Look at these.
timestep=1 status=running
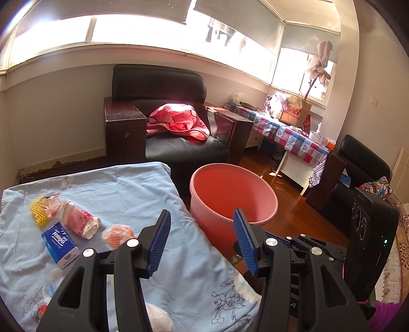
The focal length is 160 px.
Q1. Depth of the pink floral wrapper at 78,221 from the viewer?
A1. Approx. 206 millimetres

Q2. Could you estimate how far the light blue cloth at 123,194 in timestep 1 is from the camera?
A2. Approx. 331 millimetres

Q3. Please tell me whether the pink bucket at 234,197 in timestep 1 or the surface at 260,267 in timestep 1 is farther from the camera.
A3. The pink bucket at 234,197 in timestep 1

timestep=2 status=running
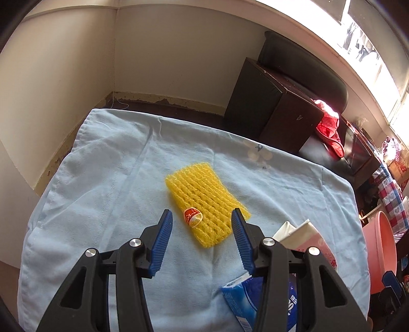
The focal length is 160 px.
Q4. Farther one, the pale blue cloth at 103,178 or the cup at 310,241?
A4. The pale blue cloth

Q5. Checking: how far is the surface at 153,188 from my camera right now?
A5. Approx. 155 millimetres

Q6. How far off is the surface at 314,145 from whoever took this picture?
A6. Approx. 603 millimetres

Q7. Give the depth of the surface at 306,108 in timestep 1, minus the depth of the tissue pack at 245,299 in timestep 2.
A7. 1355 millimetres

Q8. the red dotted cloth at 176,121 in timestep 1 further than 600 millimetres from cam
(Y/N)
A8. Y

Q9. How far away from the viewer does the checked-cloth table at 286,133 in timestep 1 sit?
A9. Approx. 1346 millimetres

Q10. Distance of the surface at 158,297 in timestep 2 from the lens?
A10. Approx. 93 millimetres

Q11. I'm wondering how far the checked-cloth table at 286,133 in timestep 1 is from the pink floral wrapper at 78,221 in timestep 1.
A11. Approx. 1612 millimetres

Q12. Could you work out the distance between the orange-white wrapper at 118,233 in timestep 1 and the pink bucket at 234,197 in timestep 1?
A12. Approx. 377 millimetres

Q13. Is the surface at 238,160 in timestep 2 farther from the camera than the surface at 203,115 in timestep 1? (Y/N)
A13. N

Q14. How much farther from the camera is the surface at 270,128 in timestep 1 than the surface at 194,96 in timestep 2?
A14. 355 millimetres

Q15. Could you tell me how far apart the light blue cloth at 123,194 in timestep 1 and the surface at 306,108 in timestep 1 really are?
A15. Approx. 1959 millimetres

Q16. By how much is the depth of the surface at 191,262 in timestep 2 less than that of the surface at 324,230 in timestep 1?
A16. 879 millimetres

